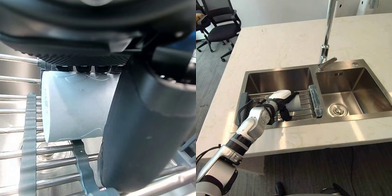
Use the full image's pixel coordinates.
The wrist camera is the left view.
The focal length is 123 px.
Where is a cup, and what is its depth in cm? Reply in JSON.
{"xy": [78, 113], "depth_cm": 9.1}
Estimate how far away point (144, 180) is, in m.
0.07
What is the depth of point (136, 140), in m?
0.06
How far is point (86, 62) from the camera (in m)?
0.07
